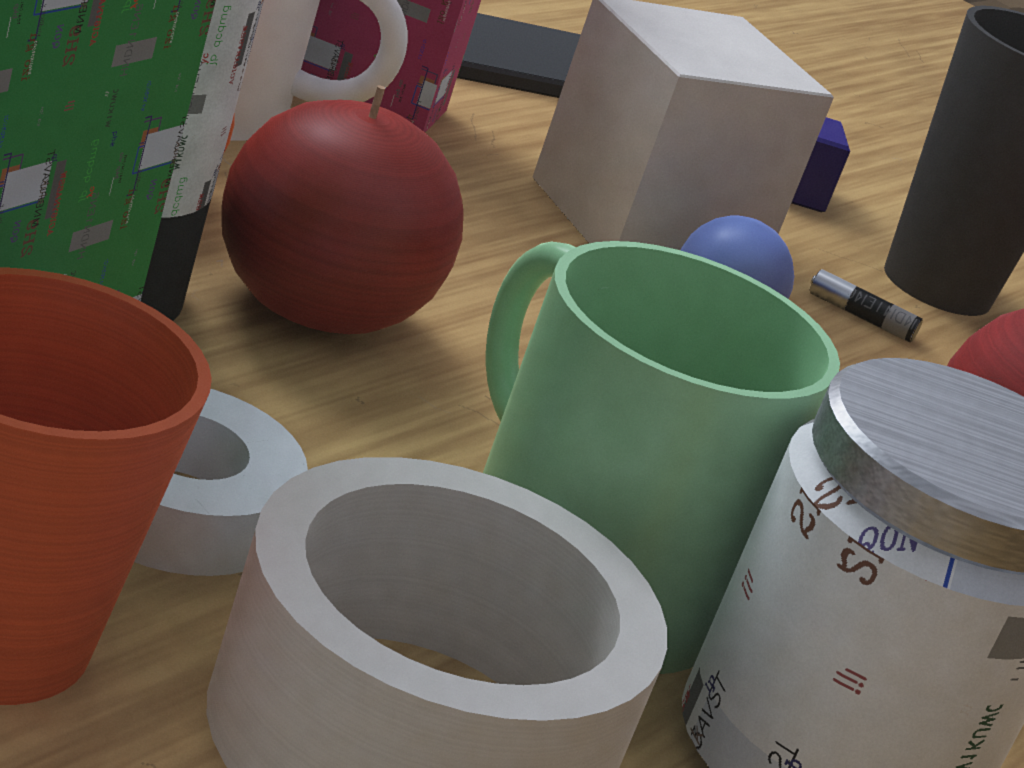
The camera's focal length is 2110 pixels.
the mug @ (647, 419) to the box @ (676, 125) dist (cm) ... 26
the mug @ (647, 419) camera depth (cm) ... 53
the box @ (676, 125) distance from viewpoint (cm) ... 76
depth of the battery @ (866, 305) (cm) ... 81
